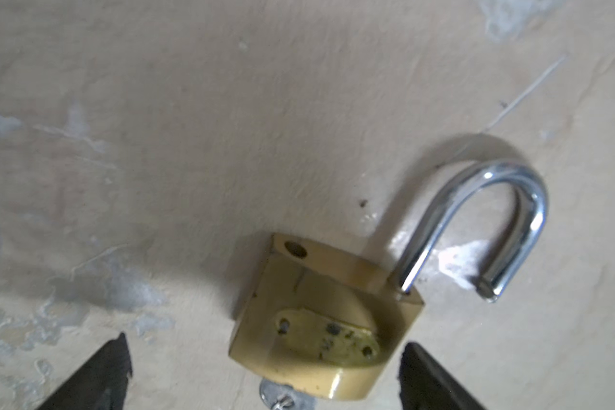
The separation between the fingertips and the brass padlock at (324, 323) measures 2.3 cm.
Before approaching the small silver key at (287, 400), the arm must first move 1.0 cm right and 3.9 cm down.
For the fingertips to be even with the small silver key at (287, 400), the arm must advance 1.3 cm.
